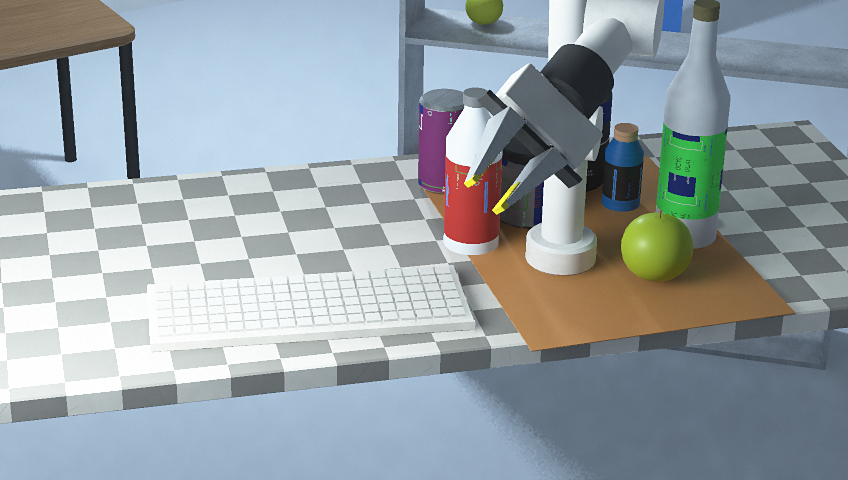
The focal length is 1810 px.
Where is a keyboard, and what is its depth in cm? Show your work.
Pixel: (306, 308)
Opposite edges: (149, 318), (466, 298)
Span in the image = sqrt((466 - 149)**2 + (318 - 298)**2) = 318 px
Real span ~ 35.6 cm
Depth = focal length * real span / span in the image = 1810 * 35.6 / 318 = 202.6 cm
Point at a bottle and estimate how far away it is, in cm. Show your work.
Pixel: (477, 201)
Opposite edges: (471, 254), (475, 88)
Span in the image = sqrt((475 - 471)**2 + (254 - 88)**2) = 166 px
Real span ~ 20.4 cm
Depth = focal length * real span / span in the image = 1810 * 20.4 / 166 = 222.4 cm
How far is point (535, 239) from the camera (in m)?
2.13
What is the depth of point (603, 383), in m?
3.46
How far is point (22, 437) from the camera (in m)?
3.27
